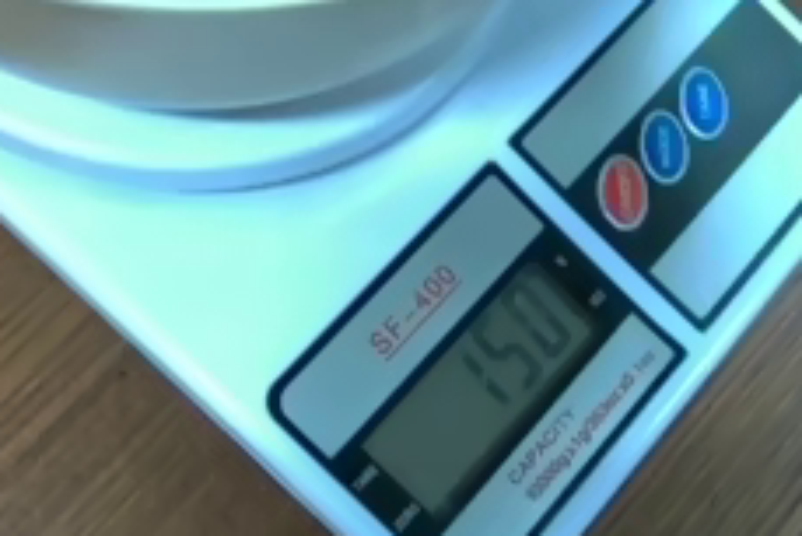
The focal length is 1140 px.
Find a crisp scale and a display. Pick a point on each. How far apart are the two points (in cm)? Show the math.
Crisp scale: at (450, 264), depth ≈ 22.3 cm
Display: at (502, 369), depth ≈ 22.1 cm
Gap in the image plane ≈ 2.3 cm
Depth gap = 22.3 - 22.1 = 0.2 cm
Straight-line distance = √(gap in the image plane² + depth gap²) = √(2.3² + 0.2²) = 2.3 cm
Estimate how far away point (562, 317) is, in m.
0.23
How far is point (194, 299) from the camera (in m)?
0.21
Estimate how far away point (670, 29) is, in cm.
24.4
